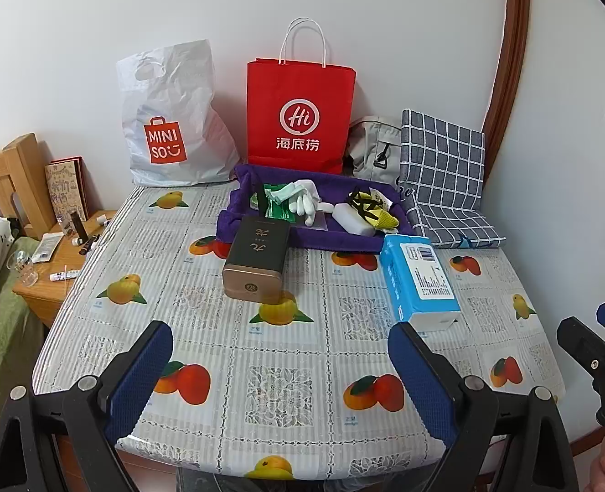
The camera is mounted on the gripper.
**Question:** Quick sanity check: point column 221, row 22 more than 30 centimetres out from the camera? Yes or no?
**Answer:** yes

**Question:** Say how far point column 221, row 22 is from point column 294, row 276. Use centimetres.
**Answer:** about 60.2 centimetres

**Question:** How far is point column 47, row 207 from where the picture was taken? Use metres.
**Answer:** about 0.647 metres

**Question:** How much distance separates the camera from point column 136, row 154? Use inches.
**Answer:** about 20.1 inches

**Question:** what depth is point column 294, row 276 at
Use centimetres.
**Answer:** about 44.4 centimetres

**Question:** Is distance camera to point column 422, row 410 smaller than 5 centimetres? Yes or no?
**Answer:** no

